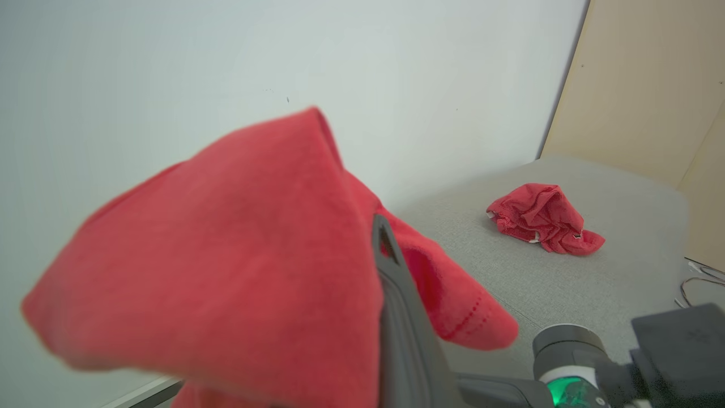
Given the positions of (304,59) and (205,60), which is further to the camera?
(304,59)

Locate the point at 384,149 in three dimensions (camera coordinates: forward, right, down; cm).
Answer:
(69.8, 6.1, -11.7)

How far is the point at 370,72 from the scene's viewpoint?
58.2cm

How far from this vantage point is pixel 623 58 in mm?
981

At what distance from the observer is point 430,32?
645 mm

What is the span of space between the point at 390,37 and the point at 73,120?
548 mm

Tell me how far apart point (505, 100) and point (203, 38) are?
94.7 centimetres

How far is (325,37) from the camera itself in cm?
49.3

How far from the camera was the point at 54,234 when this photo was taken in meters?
0.35

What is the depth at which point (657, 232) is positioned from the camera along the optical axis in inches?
23.72

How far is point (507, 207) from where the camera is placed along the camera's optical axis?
547 millimetres

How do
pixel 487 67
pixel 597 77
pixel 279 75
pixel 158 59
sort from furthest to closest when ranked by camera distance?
1. pixel 597 77
2. pixel 487 67
3. pixel 279 75
4. pixel 158 59

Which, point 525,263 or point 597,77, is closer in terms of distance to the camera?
point 525,263

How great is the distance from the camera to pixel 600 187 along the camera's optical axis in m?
0.77

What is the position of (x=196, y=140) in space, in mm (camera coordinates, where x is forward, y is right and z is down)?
(425, -252, -85)

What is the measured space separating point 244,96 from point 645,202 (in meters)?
1.02

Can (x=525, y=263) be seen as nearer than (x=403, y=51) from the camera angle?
Yes

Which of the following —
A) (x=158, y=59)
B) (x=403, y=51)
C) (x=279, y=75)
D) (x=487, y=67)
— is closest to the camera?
(x=158, y=59)

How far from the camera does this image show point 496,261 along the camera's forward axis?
51.4 centimetres

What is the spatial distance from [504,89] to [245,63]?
2.808ft

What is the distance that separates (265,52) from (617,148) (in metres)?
1.34

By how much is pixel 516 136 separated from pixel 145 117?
3.936 feet

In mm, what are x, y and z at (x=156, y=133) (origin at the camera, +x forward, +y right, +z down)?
(388, -289, -89)
